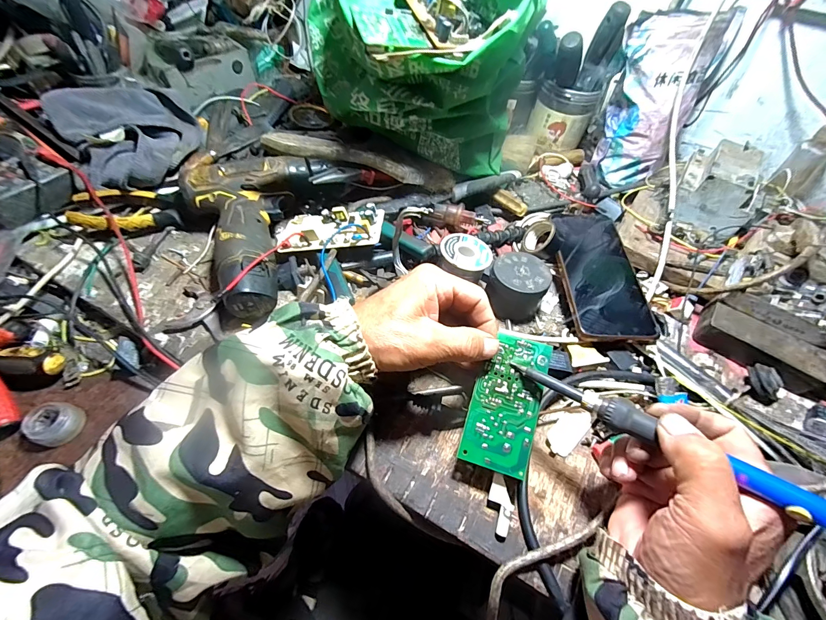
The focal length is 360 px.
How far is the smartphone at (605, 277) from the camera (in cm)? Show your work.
Edges: (568, 214), (622, 341)
Real size parallel to the image plane: about 14.6 cm
Size in the image = sqrt((622 - 568)^2 + (341 - 214)^2) = 138 px
Distance from the camera = focal length * real size / size in the image = 360 * 14.6 / 138 = 38.1 cm
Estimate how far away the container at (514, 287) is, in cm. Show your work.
Edges: (517, 251), (517, 324)
Real size parallel to the image plane: about 7.5 cm
Size in the image = 324 - 251 = 73 px
Distance from the camera = focal length * real size / size in the image = 360 * 7.5 / 73 = 37.0 cm
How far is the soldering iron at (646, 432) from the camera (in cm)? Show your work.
Edges: (510, 363), (825, 517)
Real size parallel to the image plane: about 20.6 cm
Size in the image = sqrt((825 - 510)^2 + (517 - 363)^2) = 351 px
Distance from the camera = focal length * real size / size in the image = 360 * 20.6 / 351 = 21.1 cm
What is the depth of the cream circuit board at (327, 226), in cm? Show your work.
Edges: (276, 232), (383, 224)
Real size parallel to the image plane: about 11.2 cm
Size in the image = sqrt((383 - 276)^2 + (232 - 224)^2) = 107 px
Distance from the camera = focal length * real size / size in the image = 360 * 11.2 / 107 = 37.7 cm
